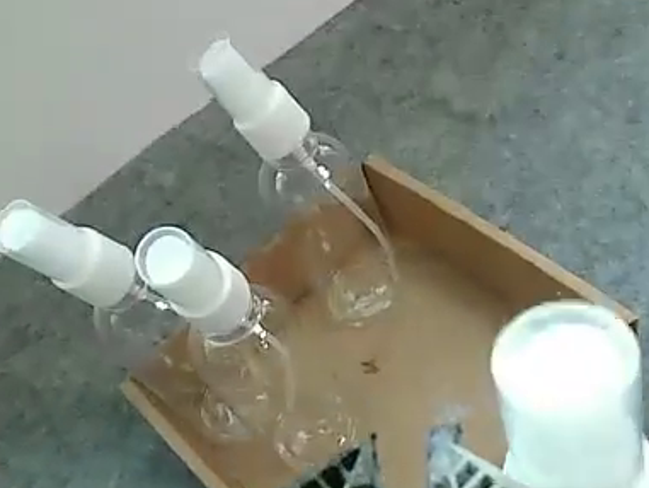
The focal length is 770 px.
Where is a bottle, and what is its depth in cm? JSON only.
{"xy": [312, 174], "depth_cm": 29.3}
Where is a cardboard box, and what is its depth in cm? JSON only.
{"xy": [414, 367], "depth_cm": 34.2}
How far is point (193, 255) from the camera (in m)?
0.215
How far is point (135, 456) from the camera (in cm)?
35.7
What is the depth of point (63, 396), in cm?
38.5
